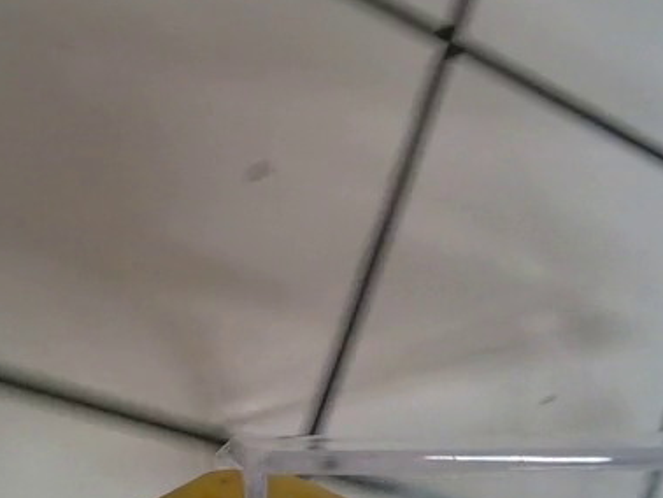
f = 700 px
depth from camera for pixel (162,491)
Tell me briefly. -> Depth: 13.8 centimetres.
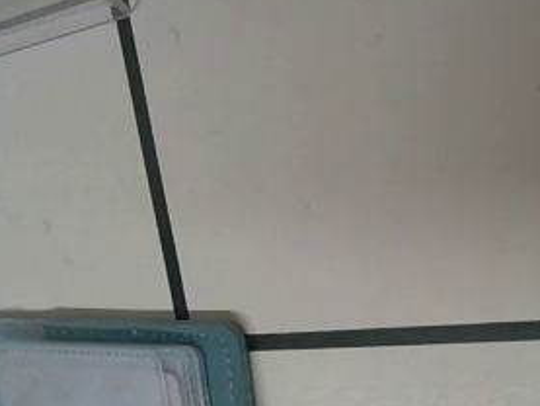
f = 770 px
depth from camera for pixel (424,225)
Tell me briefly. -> Depth: 15.2 centimetres.
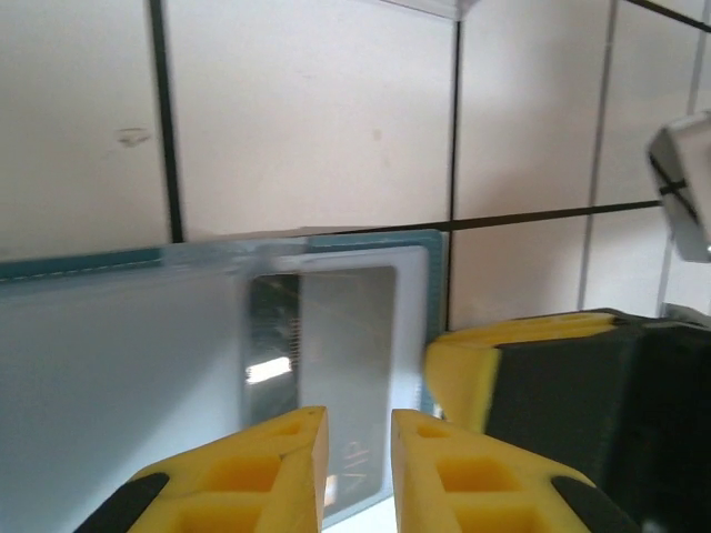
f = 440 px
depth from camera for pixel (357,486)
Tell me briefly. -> Depth: 16.5 centimetres.
